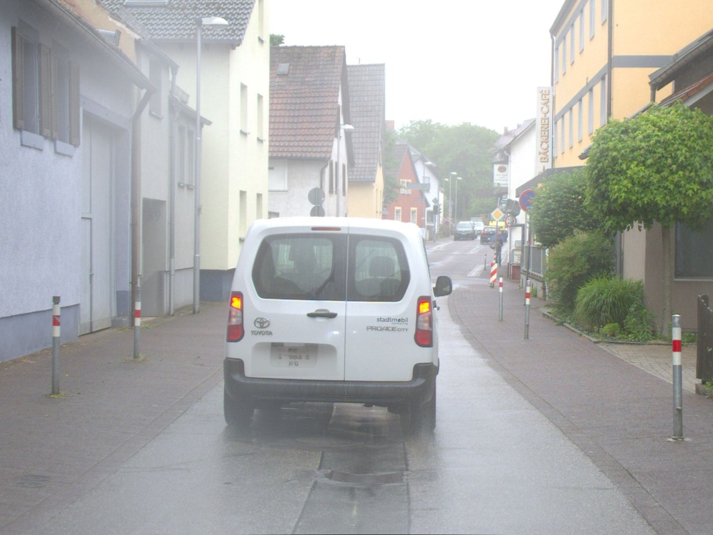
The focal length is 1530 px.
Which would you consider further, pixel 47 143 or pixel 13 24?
pixel 47 143

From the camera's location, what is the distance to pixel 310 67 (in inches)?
2573

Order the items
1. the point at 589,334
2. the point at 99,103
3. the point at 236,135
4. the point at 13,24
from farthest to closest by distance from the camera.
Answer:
the point at 236,135 → the point at 589,334 → the point at 99,103 → the point at 13,24

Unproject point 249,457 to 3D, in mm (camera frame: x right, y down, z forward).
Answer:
(-829, 1462, 11818)

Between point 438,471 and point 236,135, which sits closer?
point 438,471

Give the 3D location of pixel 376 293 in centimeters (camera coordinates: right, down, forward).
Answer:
(16, 20, 1202)

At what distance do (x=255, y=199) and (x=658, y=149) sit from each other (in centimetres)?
1806

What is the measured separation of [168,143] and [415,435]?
18461mm

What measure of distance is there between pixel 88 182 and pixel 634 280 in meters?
10.4

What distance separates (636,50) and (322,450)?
28.0 metres

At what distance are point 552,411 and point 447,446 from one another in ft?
9.03

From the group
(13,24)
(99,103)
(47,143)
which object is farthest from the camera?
(99,103)

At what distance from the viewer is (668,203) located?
963 inches

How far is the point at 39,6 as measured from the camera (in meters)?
19.0

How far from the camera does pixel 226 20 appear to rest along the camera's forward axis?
3275 cm

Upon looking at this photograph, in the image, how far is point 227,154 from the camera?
38.0 metres

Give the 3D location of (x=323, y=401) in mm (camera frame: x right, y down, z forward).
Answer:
(-256, 1042, 11931)

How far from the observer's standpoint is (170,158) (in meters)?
30.1

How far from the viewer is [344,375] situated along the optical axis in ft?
39.3

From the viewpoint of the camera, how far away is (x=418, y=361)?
11987mm

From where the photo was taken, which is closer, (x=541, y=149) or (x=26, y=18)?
(x=26, y=18)

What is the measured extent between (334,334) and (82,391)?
3.96 m

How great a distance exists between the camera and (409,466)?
35.7ft
